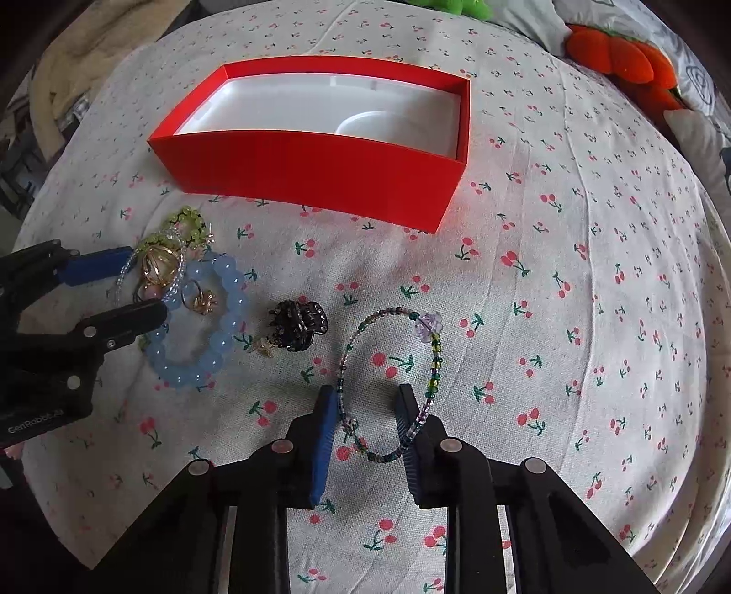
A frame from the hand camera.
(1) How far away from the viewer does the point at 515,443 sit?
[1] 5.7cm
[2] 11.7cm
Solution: 2
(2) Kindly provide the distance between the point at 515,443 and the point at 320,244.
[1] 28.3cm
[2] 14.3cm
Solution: 2
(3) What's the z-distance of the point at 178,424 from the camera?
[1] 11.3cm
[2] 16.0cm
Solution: 1
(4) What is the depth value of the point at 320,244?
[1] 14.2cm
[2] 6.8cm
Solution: 1
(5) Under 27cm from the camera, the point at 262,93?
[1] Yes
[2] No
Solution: 1
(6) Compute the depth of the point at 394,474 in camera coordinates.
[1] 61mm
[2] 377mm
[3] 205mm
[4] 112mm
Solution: 4
